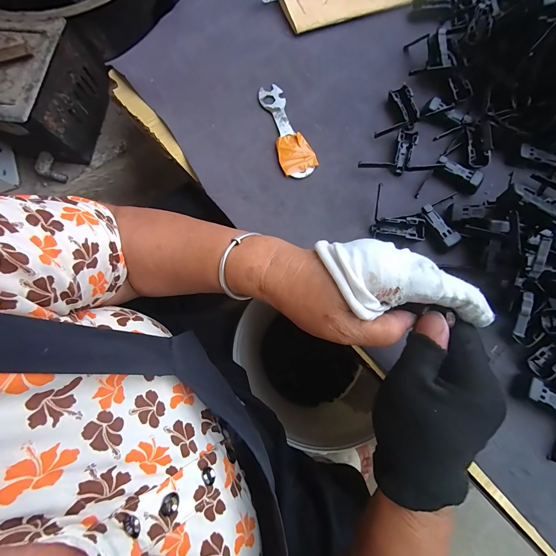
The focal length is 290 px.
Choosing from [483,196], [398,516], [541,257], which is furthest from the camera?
[483,196]

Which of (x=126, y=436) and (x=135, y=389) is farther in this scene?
(x=135, y=389)

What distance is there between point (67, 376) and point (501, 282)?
1.145 feet

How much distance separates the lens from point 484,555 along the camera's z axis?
0.65m

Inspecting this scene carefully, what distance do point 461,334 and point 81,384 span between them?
239mm

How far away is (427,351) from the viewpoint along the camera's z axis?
0.18 m

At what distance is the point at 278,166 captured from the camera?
1.024ft

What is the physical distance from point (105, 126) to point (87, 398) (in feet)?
1.44

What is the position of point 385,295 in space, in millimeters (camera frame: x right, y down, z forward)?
(67, 11, 180)

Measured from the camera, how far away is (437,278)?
0.18m

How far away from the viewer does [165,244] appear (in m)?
0.25

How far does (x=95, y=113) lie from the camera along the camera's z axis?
0.43 metres

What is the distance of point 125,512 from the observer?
0.559 feet

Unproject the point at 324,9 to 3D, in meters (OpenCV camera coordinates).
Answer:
(0.058, -0.333, 0.358)

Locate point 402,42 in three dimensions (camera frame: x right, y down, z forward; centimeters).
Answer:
(15.3, -28.9, 35.5)

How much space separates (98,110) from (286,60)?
29.2cm

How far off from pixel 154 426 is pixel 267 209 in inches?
8.47

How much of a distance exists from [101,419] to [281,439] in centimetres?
25.5

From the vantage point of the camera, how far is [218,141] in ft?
1.05

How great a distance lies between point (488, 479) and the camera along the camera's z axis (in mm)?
237

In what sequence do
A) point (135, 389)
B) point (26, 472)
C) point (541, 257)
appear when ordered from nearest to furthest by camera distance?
1. point (26, 472)
2. point (135, 389)
3. point (541, 257)

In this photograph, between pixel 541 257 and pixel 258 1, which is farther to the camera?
pixel 258 1
